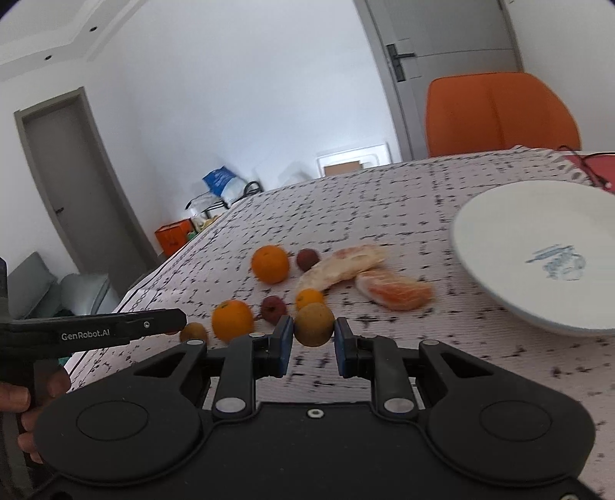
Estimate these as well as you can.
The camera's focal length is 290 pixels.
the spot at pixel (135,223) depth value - 233.3 cm
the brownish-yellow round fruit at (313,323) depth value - 12.5 cm
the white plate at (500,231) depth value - 22.5 cm
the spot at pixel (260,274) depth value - 29.2 cm
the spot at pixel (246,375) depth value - 7.0 cm
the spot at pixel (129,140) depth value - 204.8 cm
